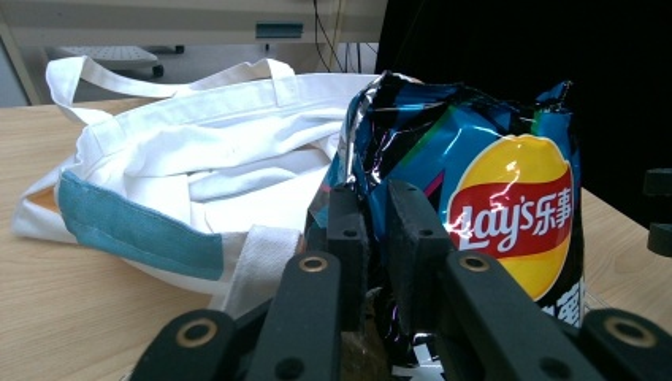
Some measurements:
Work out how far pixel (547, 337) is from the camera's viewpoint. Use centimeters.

That's 5.3 cm.

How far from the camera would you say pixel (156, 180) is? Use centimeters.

30.1 cm or so.

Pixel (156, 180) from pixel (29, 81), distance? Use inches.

~48.4 in

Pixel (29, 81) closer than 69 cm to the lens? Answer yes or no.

No.

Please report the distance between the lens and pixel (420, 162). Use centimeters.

Looks like 11.9 cm.

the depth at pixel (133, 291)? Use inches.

The depth is 9.7 in.

